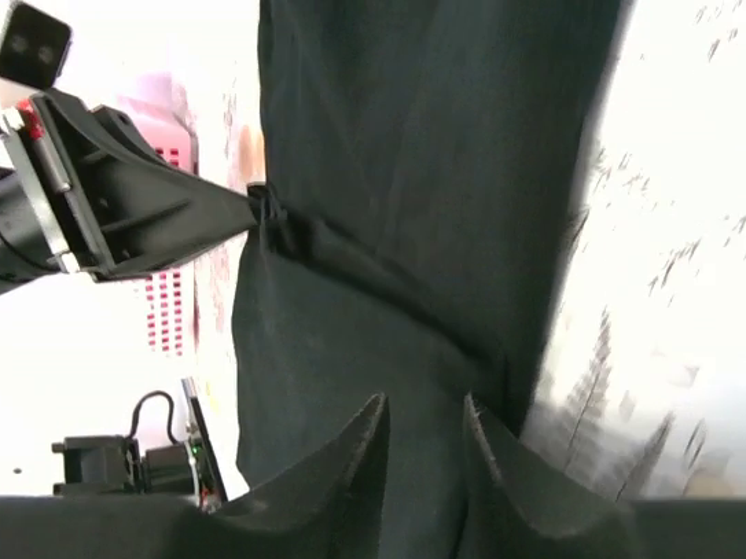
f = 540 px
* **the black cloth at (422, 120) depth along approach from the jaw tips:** 3.0 inches
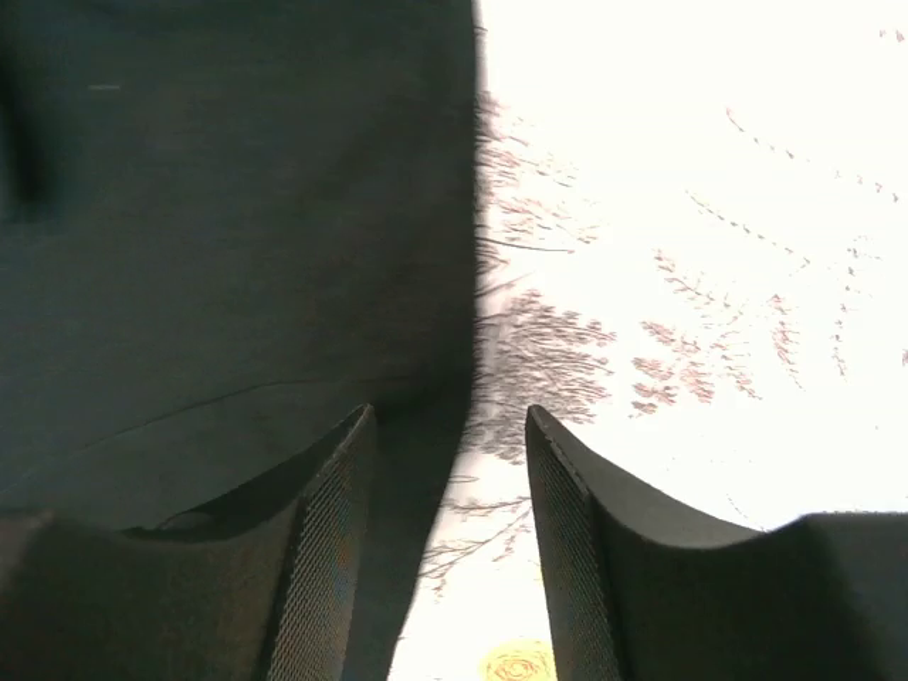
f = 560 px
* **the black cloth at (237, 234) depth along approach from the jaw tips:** 1.3 inches
